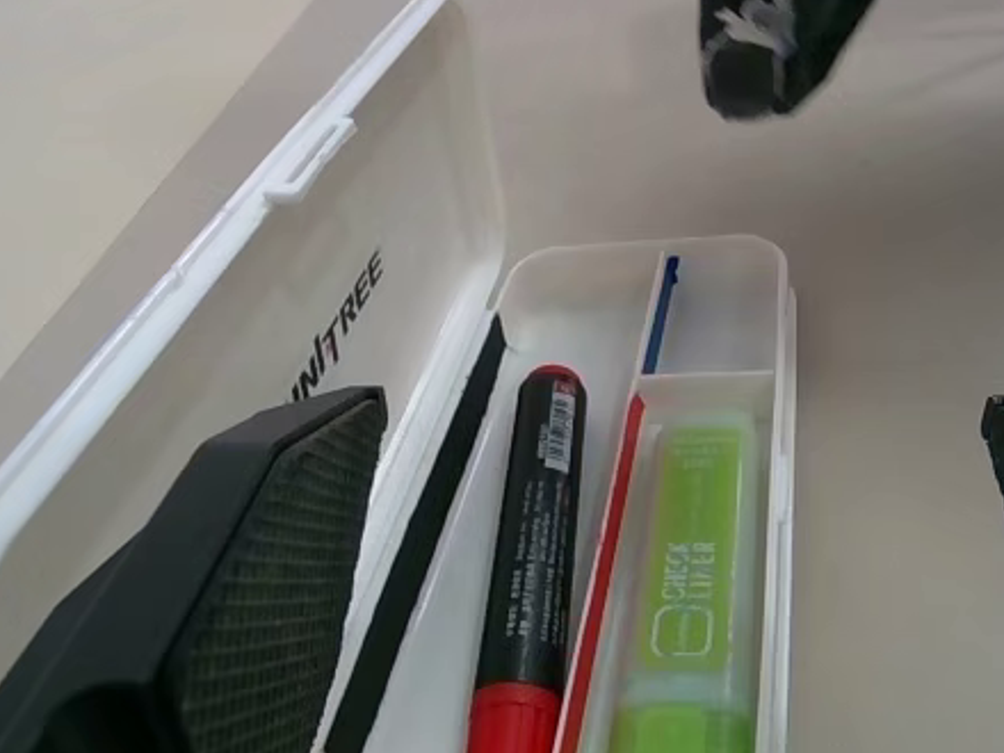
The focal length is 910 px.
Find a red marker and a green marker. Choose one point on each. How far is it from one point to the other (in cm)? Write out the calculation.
Red marker: pixel (516, 656), depth ≈ 18.3 cm
Green marker: pixel (685, 710), depth ≈ 16.4 cm
Difference across the image ≈ 3.3 cm
Depth difference = 18.3 - 16.4 = 1.9 cm
Distance = sqrt(difference across the image^2 + depth difference^2) = sqrt(3.3^2 + 1.9^2) = 3.8 cm
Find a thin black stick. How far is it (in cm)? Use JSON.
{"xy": [418, 551], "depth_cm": 21.9}
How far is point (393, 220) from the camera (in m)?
0.224
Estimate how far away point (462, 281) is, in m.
0.272
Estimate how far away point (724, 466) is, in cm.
20.6
